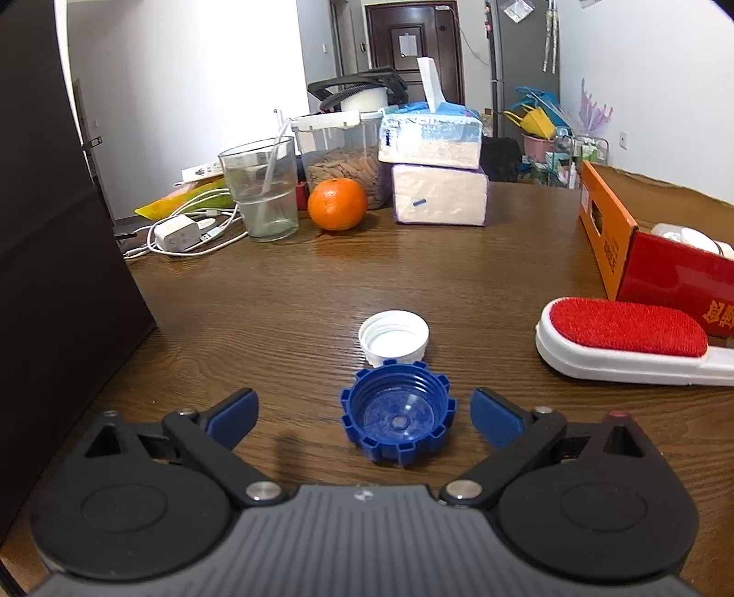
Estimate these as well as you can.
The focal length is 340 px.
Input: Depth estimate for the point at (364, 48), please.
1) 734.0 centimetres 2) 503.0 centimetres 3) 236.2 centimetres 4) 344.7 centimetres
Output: 4
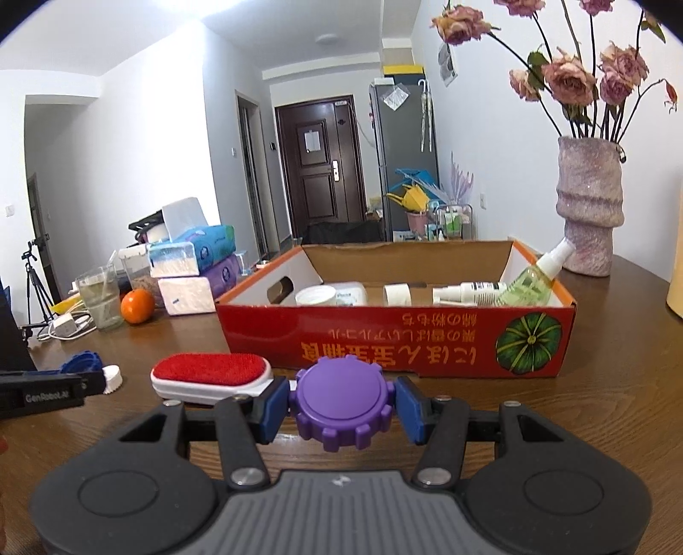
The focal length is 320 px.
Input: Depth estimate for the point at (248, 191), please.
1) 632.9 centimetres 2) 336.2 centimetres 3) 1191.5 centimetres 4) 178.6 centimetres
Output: 2
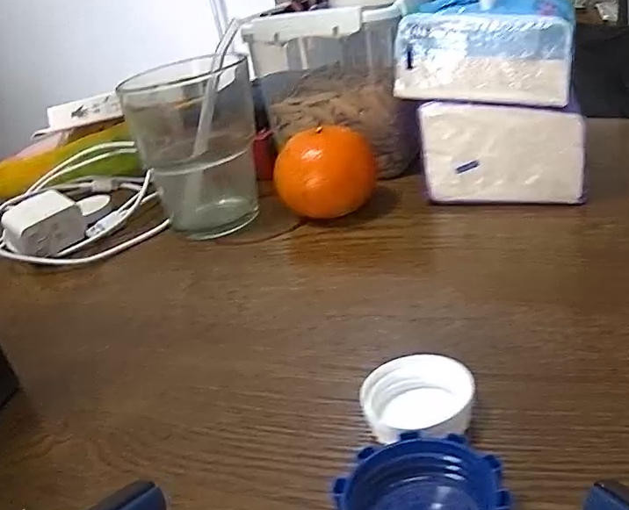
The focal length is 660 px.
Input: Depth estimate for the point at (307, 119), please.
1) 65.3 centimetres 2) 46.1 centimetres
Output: 2
